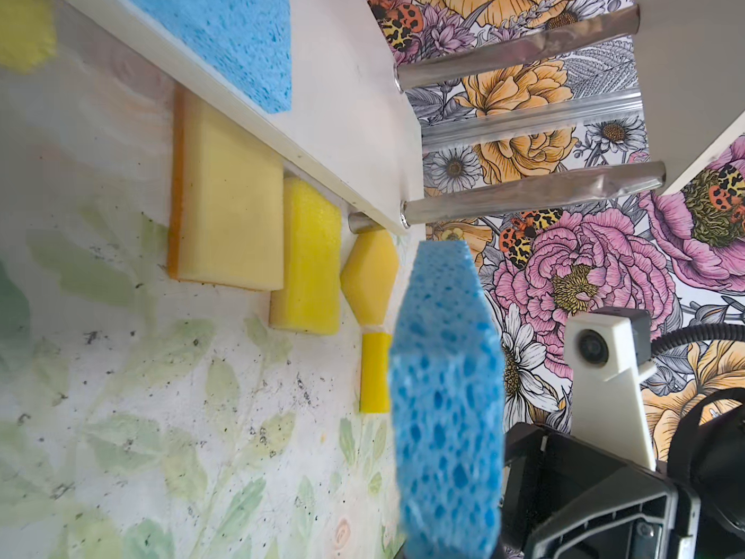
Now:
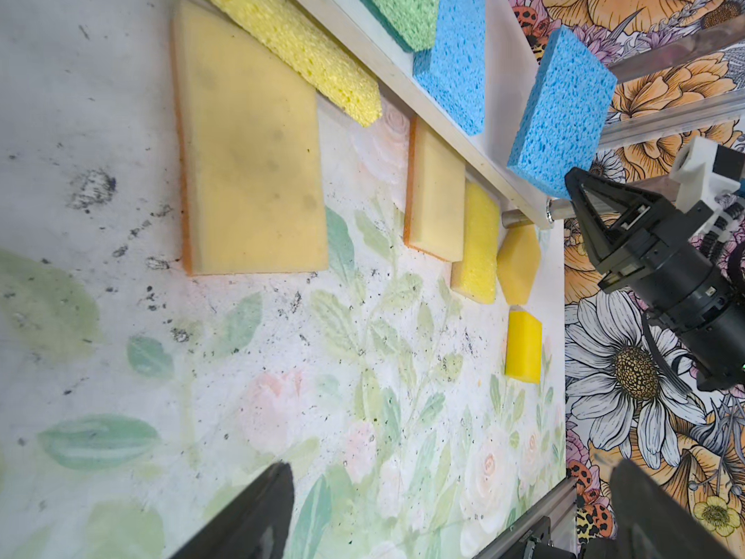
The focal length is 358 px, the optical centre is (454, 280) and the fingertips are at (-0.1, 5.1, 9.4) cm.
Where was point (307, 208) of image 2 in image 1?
out of view
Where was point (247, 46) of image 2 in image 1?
out of view
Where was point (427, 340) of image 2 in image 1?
[228, 413]
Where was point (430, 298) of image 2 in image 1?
[231, 349]
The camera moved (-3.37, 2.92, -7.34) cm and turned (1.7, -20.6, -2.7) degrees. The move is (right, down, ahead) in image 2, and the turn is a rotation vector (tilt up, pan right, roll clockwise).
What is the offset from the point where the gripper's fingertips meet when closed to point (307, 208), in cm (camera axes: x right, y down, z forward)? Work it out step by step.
Same point in image 1: out of view, so can't triangulate
Estimated depth ≈ 20.8 cm
Right of the camera ≈ -8.6 cm
Down from the camera ≈ -3.9 cm
Offset = (right, down, depth) - fingertips = (-8.6, -3.9, 20.8) - (-0.1, 5.1, 9.4) = (-8.5, -9.0, 11.4) cm
Between the fingers? no
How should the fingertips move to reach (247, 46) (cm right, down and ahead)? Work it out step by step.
Same point in image 1: out of view, so can't triangulate
Estimated depth ≈ 18.3 cm
Right of the camera ≈ -10.6 cm
Down from the camera ≈ -11.2 cm
Offset = (right, down, depth) - fingertips = (-10.6, -11.2, 18.3) - (-0.1, 5.1, 9.4) = (-10.5, -16.3, 8.9) cm
Between the fingers? no
